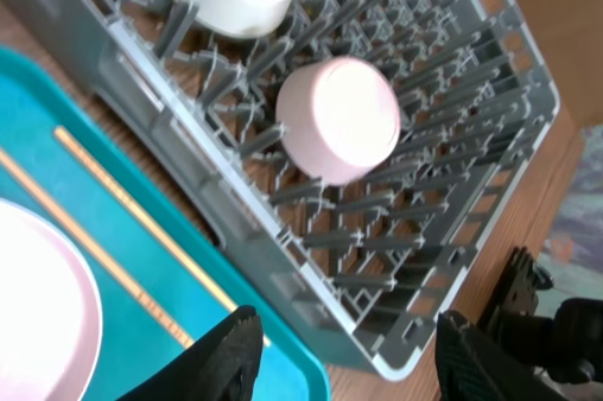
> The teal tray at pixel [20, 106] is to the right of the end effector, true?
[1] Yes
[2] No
2
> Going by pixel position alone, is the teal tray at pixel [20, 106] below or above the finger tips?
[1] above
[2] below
1
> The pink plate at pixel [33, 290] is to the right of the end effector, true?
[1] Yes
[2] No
2
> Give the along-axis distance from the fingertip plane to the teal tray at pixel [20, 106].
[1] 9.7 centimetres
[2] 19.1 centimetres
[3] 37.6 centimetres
2
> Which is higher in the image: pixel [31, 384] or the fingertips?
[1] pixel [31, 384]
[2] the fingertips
2
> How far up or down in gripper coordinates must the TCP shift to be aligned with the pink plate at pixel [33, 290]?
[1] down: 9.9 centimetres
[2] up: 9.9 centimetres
1
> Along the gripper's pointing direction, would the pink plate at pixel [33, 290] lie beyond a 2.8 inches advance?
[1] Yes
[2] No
1
